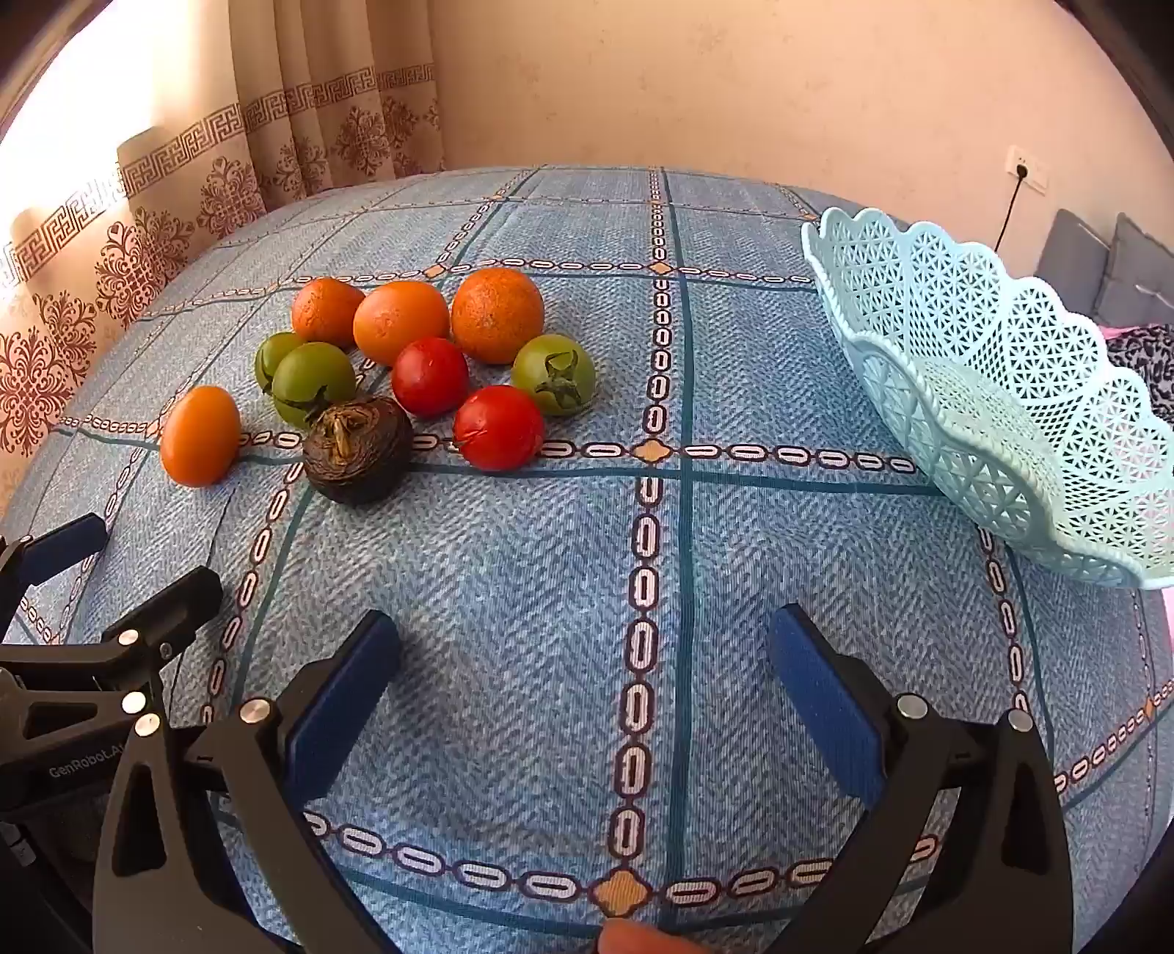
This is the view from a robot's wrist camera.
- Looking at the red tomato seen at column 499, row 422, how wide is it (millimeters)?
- 28 millimeters.
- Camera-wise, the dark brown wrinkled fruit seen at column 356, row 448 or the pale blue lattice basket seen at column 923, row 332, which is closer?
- The dark brown wrinkled fruit.
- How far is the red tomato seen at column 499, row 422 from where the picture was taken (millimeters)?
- 132 millimeters.
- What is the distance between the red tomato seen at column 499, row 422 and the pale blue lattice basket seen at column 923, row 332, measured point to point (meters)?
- 0.22 meters.
